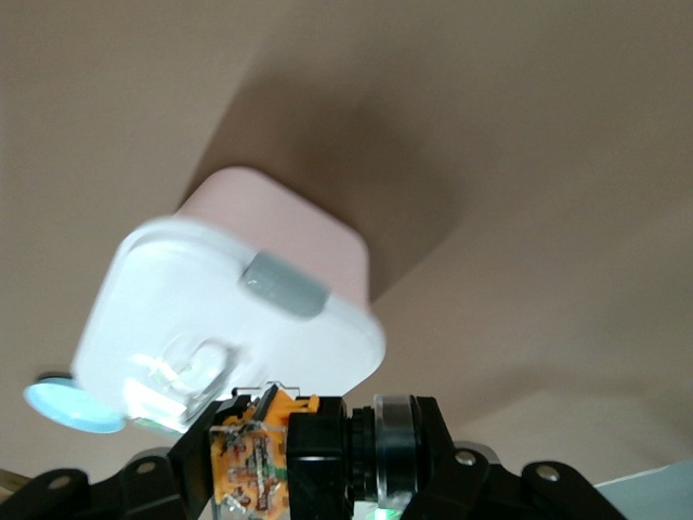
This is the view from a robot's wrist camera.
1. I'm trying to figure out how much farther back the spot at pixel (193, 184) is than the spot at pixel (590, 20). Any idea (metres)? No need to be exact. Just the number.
0.14
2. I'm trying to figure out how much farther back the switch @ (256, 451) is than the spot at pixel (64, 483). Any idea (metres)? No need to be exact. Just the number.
0.03
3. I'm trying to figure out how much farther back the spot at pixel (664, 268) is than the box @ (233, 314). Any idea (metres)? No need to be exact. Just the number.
0.11
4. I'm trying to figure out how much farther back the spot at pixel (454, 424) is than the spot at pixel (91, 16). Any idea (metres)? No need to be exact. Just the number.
0.37
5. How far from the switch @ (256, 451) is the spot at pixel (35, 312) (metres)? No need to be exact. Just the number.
0.70
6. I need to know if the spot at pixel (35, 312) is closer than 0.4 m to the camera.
no
